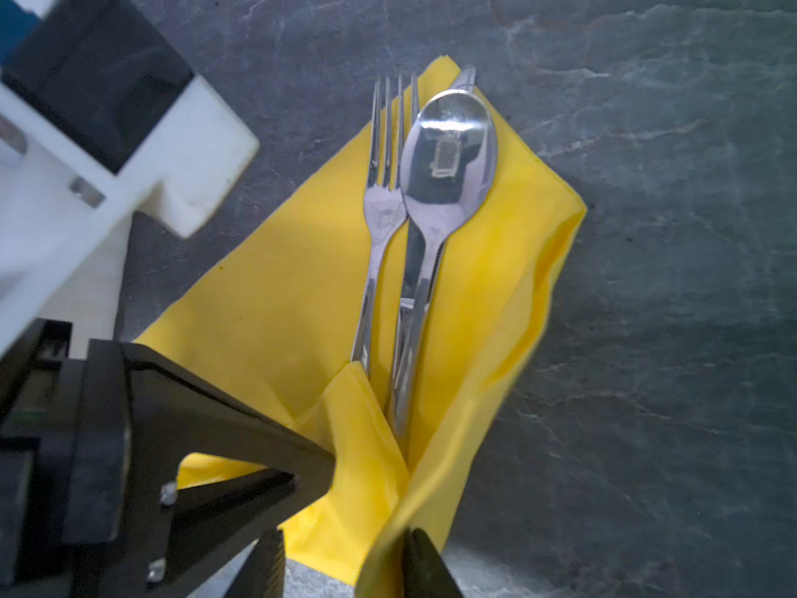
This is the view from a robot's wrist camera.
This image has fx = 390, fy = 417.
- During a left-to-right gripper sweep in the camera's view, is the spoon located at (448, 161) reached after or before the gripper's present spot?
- After
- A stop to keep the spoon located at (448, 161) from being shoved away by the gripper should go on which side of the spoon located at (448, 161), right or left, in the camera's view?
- Right
